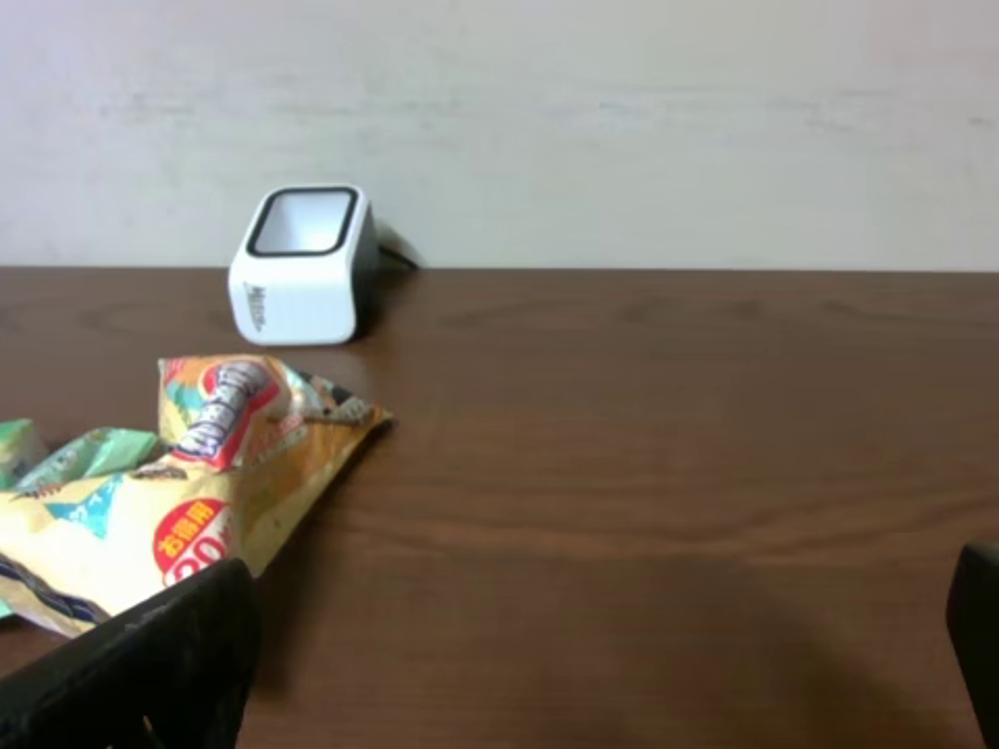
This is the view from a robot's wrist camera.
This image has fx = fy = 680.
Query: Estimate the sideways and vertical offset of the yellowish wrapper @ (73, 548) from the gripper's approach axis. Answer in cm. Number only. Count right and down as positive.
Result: [-17.6, 7.7]
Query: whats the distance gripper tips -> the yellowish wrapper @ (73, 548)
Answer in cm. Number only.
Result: 22.0
